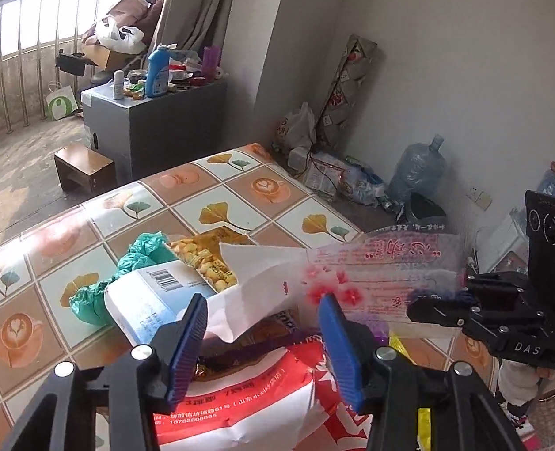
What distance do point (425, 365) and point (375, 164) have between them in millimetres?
1542

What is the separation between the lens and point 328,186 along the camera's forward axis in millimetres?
1325

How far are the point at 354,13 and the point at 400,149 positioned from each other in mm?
886

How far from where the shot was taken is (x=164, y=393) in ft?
0.20

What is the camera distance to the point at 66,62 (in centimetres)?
97.3

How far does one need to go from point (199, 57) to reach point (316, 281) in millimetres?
1384

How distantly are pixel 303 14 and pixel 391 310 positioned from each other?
1396 millimetres

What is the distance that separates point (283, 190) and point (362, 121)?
4.463 feet

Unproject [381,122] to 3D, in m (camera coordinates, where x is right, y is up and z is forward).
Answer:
(0.628, 0.619, 1.475)

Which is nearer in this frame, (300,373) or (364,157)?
(300,373)

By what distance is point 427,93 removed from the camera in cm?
123.5

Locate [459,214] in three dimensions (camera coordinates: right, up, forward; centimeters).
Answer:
(113.6, 7.7, 142.5)

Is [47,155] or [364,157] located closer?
[47,155]

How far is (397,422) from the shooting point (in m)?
0.05

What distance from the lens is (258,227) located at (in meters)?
0.35

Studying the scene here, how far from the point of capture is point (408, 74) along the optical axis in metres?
1.24

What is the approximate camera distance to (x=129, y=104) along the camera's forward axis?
741 millimetres

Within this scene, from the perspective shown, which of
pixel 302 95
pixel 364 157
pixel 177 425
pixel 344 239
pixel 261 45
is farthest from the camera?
pixel 364 157

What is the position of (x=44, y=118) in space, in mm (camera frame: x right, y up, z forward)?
(-1699, 825, 1341)

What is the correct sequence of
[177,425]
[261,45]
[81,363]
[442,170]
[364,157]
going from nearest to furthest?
[177,425] → [81,363] → [261,45] → [442,170] → [364,157]

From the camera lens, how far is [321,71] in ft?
4.88

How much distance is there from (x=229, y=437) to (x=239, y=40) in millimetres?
1409

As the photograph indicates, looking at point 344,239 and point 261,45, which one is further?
point 261,45
